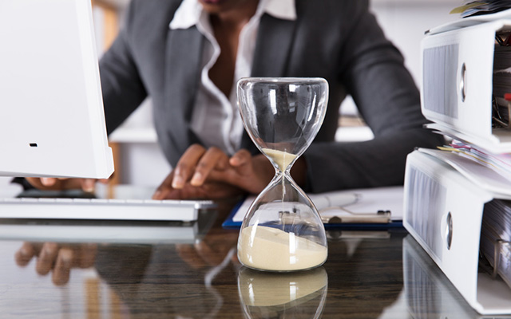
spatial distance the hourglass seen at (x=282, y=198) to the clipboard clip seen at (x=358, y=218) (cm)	19.8
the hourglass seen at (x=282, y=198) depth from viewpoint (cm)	82.3
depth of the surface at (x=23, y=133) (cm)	88.9
